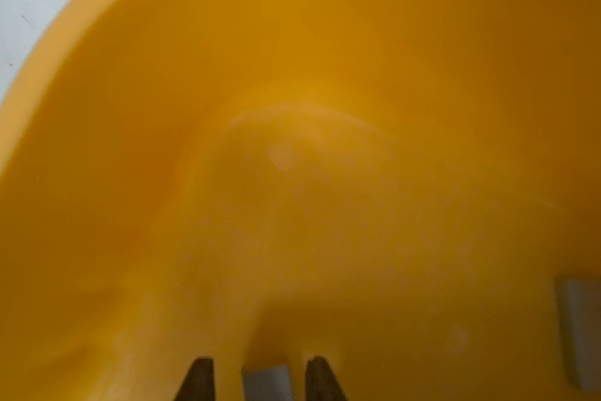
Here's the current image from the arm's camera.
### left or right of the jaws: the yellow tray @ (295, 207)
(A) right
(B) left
A

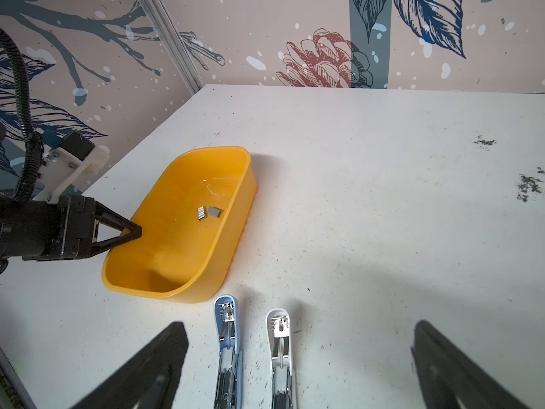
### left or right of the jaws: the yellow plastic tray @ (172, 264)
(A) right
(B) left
B

